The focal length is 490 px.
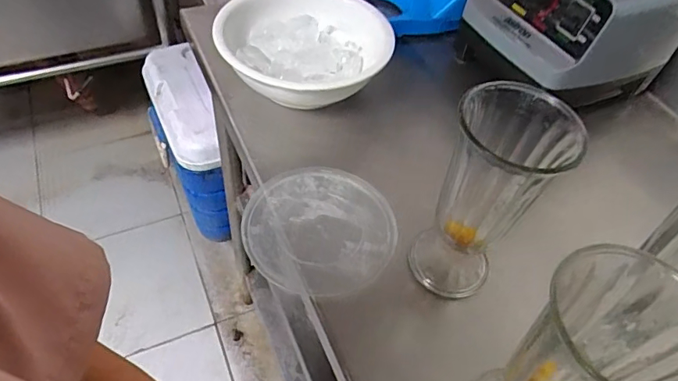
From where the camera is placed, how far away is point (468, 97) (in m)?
0.34

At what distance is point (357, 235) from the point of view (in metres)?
0.48

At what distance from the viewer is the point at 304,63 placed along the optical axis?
59.6 cm

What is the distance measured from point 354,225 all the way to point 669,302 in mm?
272

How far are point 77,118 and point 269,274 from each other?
161.6cm

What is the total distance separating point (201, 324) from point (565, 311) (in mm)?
1223

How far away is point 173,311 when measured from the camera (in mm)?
1377

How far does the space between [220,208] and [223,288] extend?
0.32 metres

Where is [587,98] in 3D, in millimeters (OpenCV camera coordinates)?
(325, -120, 635)

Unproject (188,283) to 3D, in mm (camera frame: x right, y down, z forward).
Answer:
(-439, 270, 1418)

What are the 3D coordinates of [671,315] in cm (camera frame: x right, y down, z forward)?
(19.2, 7.2, 28.0)

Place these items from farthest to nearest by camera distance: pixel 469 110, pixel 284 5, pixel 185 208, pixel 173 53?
pixel 185 208
pixel 173 53
pixel 284 5
pixel 469 110

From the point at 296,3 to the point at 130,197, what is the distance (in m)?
1.33

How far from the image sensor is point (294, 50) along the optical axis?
0.59 meters

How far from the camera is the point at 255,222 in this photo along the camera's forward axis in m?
0.48

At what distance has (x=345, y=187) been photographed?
0.51 m

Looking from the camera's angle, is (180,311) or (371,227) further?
(180,311)

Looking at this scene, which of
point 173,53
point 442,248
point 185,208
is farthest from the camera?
point 185,208

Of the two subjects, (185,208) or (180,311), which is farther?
(185,208)

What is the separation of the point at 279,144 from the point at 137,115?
1.31m

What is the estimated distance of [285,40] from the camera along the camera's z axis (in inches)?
23.15

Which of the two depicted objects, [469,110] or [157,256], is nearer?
[469,110]

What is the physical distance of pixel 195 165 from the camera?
1086 mm
